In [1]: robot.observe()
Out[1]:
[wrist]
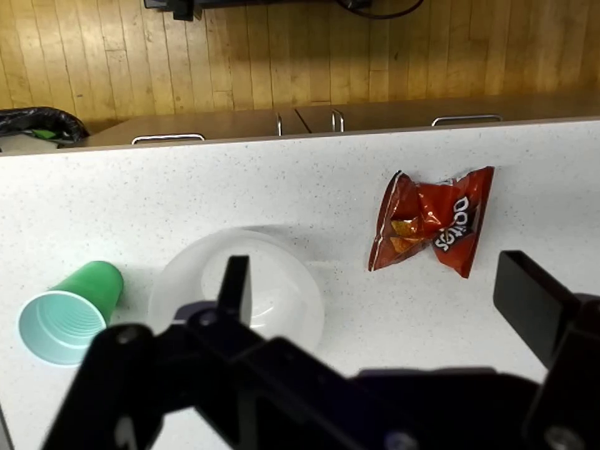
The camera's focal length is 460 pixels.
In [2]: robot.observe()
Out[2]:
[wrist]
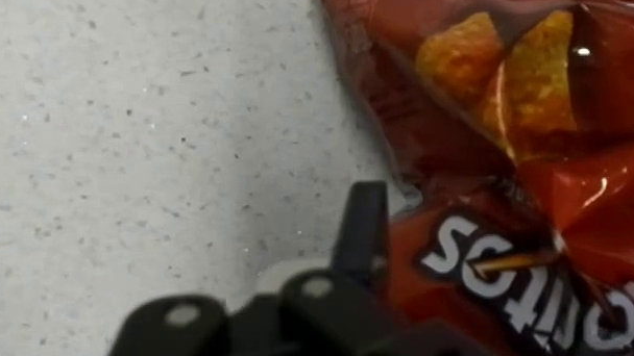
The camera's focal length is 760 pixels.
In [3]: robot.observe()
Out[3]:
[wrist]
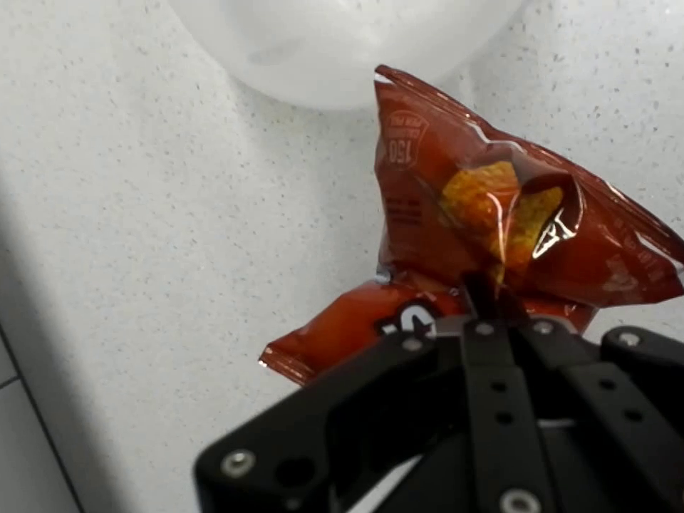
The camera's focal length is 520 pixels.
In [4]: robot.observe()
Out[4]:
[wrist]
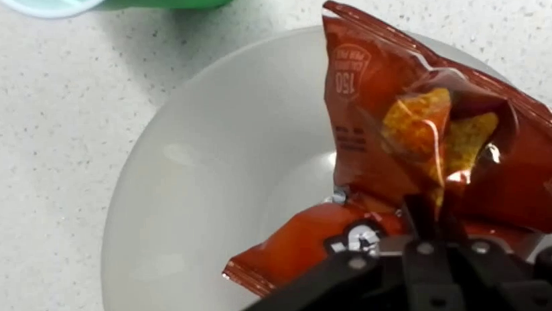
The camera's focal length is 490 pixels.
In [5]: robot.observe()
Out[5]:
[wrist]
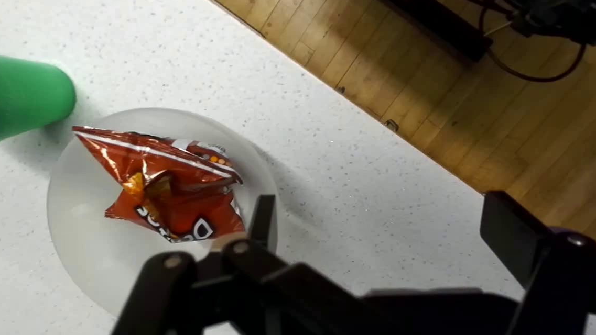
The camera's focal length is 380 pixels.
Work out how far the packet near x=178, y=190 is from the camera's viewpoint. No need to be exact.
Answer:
about 319 millimeters
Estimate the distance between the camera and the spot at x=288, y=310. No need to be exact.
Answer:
about 88 millimeters
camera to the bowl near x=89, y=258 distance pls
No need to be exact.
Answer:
about 360 millimeters
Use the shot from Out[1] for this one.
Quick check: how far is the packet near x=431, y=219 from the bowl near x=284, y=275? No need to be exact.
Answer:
about 199 millimeters
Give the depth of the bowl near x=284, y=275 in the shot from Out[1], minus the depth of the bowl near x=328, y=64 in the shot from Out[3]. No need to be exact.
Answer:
305 millimeters
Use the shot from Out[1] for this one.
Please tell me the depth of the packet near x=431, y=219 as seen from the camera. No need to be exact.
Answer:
about 531 millimeters
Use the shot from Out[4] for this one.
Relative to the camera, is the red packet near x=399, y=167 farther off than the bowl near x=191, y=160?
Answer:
no
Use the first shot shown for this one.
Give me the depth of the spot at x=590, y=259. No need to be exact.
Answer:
about 622 millimeters
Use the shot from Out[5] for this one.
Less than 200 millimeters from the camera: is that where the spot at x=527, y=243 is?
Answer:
yes
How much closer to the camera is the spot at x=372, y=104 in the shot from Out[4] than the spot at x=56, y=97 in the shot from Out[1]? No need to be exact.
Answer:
1098 millimeters
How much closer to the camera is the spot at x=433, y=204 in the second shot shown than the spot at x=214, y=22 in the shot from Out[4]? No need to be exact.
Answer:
86 millimeters
